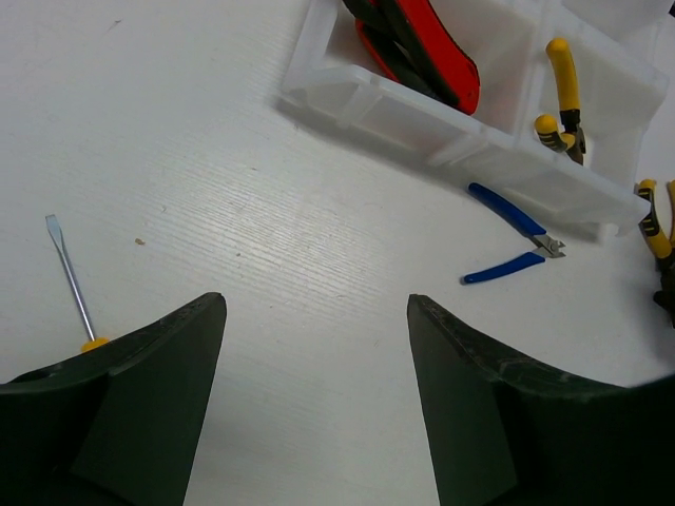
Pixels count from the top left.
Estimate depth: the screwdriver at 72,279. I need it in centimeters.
28 cm

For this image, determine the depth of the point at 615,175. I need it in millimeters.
404 mm

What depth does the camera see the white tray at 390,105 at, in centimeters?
30 cm

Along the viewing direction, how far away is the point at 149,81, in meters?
0.31 m

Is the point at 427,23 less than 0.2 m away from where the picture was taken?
nope

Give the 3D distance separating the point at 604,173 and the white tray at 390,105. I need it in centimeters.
26 cm

